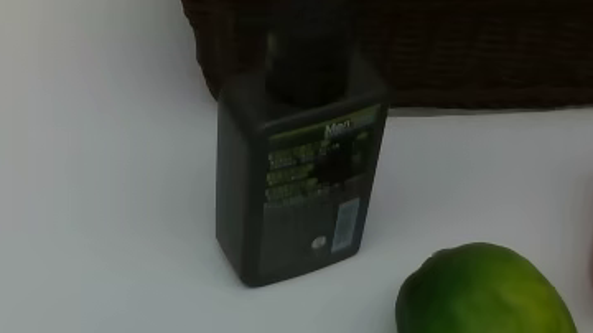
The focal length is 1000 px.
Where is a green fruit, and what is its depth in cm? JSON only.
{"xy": [488, 330], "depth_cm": 32.9}
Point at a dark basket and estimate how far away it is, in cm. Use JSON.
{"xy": [485, 12], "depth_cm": 40.9}
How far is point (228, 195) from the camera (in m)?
0.375
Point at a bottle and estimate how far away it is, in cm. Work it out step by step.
Location: (302, 119)
Endpoints: (220, 136), (379, 142)
Size in pixels = sqrt((379 - 220)**2 + (142 - 136)**2) = 159 px
True size ~ 5.6 cm
Distance = focal length * true size / size in pixels = 1000 * 5.6 / 159 = 35.2 cm
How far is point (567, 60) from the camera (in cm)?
43.3
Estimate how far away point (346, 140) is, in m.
0.345
